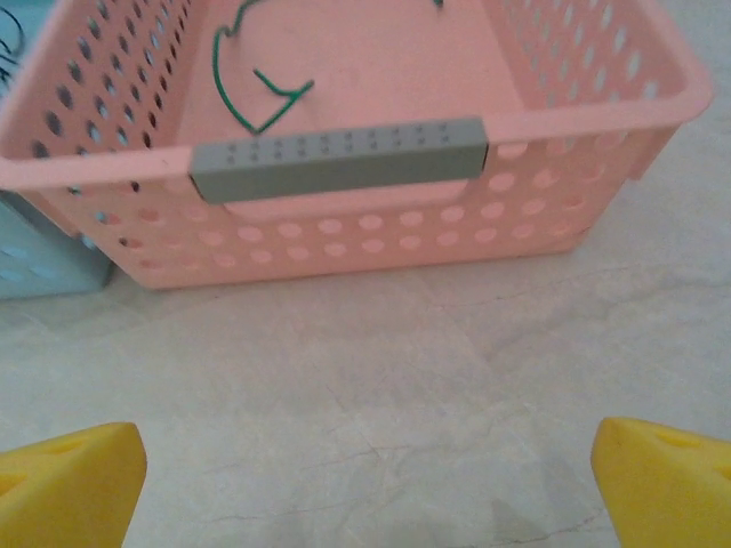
Ignore everything else; how wide is the grey dotted strip at (339,158)? Report lengths in mm.
16 millimetres
What depth would a depth sensor at the camera report for the blue basket at (46,268)? Report lengths in mm.
180 millimetres
I'd like to know the distance between the blue basket at (46,268) and the grey dotted strip at (339,158). Report lengths in mm.
139 millimetres
